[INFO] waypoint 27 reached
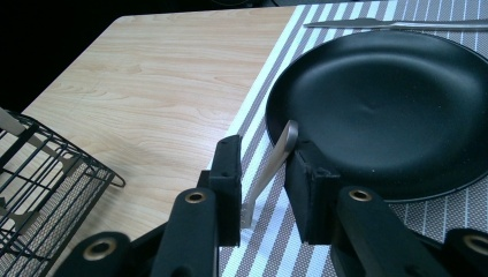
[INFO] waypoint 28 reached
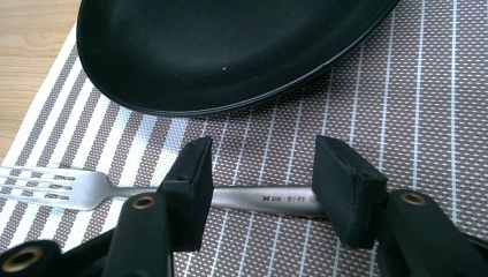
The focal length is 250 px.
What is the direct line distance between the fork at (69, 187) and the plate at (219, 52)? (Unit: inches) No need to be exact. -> 5 in
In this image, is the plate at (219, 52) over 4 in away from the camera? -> yes
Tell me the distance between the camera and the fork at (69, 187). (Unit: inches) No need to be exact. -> 6 in
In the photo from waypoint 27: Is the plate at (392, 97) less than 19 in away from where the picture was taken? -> yes
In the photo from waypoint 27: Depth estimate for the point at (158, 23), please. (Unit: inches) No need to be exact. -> 22 in
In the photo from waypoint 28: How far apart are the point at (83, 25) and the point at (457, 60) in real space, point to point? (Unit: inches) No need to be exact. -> 8 in
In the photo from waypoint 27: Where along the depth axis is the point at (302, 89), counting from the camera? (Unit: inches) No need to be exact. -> 12 in
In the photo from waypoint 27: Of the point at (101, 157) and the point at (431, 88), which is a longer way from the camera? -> the point at (101, 157)
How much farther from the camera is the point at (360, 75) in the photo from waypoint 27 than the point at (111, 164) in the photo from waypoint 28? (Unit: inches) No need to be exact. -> 5 in
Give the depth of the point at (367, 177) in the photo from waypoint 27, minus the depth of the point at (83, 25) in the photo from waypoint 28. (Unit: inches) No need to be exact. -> 2 in
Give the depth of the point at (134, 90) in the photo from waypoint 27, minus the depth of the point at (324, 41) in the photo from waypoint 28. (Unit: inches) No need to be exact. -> 12 in
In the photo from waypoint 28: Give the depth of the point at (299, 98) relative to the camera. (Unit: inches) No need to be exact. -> 5 in
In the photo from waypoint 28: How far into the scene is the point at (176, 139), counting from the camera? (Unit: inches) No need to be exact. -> 6 in
